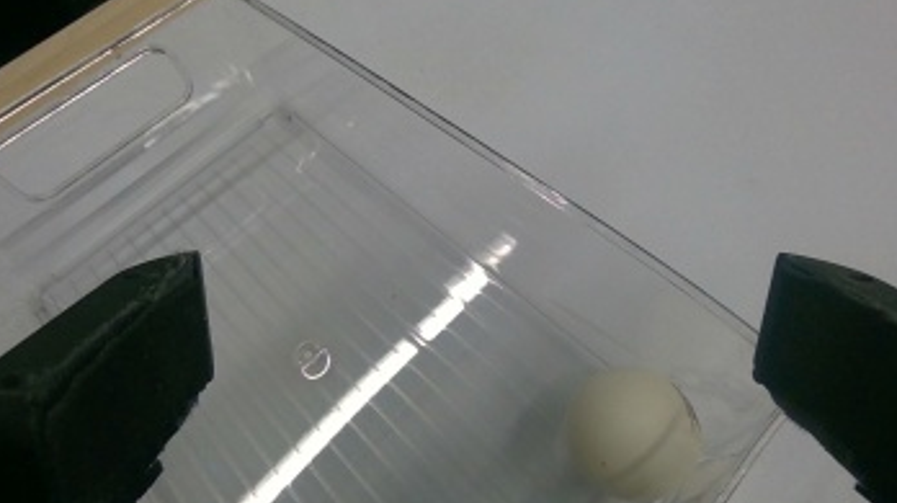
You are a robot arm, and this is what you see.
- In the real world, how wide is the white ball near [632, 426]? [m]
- 0.037 m
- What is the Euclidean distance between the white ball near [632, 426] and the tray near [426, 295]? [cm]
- 10.2 cm
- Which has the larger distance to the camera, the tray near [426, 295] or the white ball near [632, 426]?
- the tray
